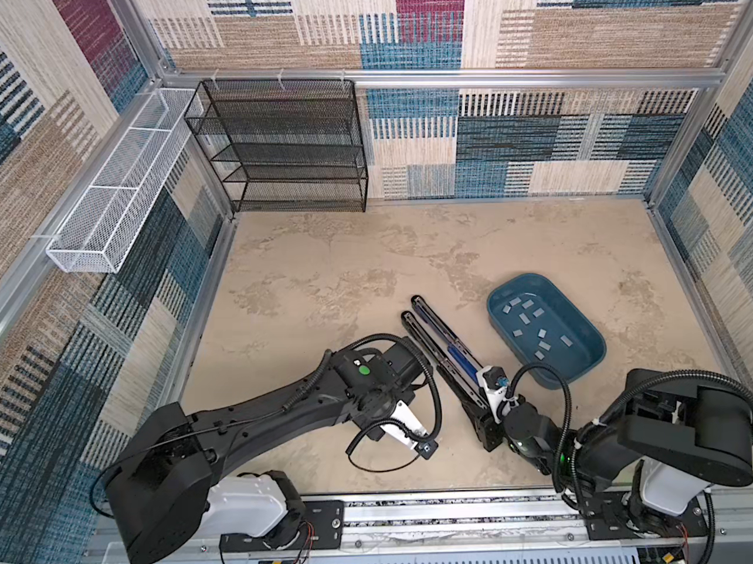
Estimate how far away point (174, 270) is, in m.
1.013
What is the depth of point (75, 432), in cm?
72.6
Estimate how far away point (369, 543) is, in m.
0.736
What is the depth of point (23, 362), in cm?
63.1
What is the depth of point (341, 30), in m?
0.898
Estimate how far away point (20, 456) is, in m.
0.623
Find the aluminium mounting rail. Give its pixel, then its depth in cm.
(431, 535), 74.3 cm
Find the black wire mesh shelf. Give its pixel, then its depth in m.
(276, 145), 1.123 m
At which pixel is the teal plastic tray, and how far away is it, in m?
(540, 322), 0.993 m
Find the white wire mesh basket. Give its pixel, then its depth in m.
(91, 237), 0.712 m
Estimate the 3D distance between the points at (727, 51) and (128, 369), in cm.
136.4
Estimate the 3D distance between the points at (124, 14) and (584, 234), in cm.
111.3
